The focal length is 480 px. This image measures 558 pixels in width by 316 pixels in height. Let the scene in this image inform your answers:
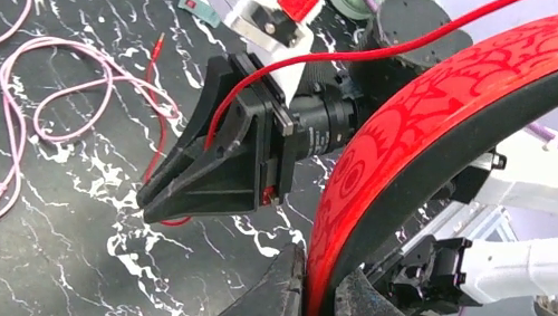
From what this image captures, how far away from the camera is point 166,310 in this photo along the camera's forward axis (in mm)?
525

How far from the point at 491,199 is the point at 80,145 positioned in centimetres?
42.0

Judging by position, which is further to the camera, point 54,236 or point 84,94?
point 84,94

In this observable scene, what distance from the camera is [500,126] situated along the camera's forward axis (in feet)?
0.300

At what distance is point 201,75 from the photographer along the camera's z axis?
63.8 cm

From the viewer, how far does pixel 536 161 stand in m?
0.347

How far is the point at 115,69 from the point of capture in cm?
58.7

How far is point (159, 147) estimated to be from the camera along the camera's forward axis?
0.581m

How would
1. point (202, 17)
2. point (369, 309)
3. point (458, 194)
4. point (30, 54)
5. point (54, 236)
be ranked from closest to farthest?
1. point (369, 309)
2. point (458, 194)
3. point (54, 236)
4. point (30, 54)
5. point (202, 17)

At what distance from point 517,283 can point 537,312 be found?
0.335 metres

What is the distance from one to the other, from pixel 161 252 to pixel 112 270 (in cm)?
5.4

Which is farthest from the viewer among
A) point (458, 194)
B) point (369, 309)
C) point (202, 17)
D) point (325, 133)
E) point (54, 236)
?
point (202, 17)

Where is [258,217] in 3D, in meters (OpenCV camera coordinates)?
(-0.025, 0.075, 0.612)

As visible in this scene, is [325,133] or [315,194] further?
[315,194]

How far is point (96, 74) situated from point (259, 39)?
13.86 inches

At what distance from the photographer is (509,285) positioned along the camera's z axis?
1.646 feet

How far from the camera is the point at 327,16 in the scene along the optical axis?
2.555ft

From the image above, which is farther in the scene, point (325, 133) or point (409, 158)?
point (325, 133)

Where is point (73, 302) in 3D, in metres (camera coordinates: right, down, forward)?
(-0.203, 0.144, 0.488)

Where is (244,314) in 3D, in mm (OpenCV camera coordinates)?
(-6, 29, 88)

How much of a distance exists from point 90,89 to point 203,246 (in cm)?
21.5

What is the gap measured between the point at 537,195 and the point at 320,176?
0.353 metres

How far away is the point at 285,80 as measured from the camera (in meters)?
0.318
